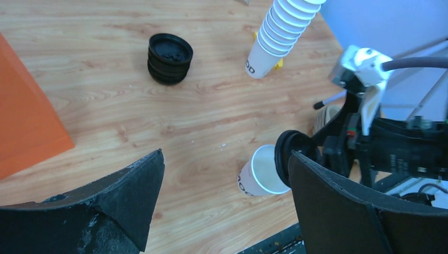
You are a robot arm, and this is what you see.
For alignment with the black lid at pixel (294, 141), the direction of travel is right.
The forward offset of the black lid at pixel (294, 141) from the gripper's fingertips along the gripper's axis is 0.115 metres.
